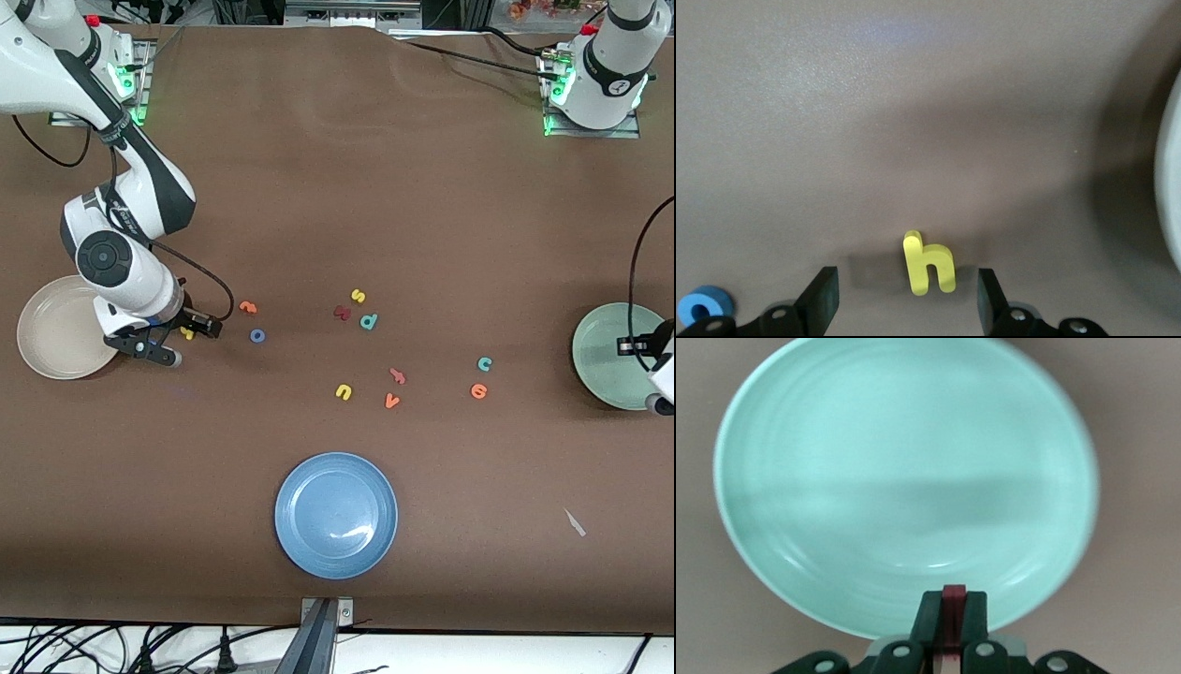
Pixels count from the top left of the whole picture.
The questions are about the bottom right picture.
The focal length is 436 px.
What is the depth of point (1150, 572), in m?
0.281
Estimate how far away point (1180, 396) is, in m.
0.233
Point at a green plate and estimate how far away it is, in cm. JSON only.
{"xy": [899, 471], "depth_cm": 24.3}
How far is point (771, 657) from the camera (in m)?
0.305
